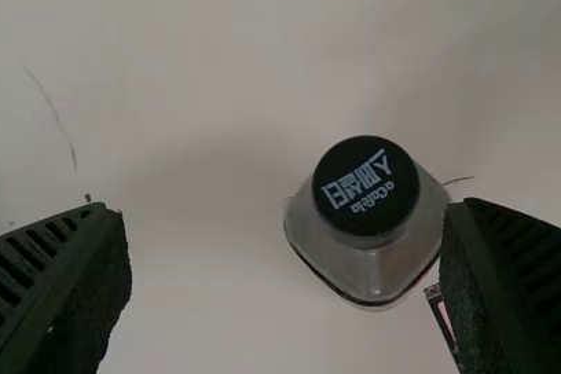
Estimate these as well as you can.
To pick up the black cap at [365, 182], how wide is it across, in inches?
1.5 inches
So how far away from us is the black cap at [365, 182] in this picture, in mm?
It's 192 millimetres away.
